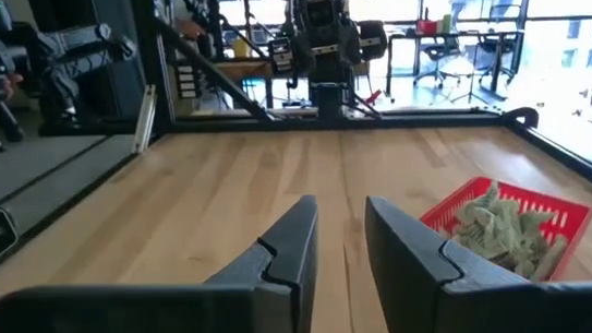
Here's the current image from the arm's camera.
Comparing how far the spot at (439, 44) and the spot at (178, 233) are from the camera, the farther is the spot at (439, 44).
The direct distance between the spot at (410, 269) and the spot at (439, 44) works out to 16 ft.
Relative to the camera, the spot at (407, 84) sits at a depth of 15 ft.
In the real scene, the spot at (538, 128) and the spot at (178, 233) are separated by 2 ft, point to point.
Between the spot at (528, 21) and the spot at (410, 269), the one that comes first in depth is the spot at (410, 269).
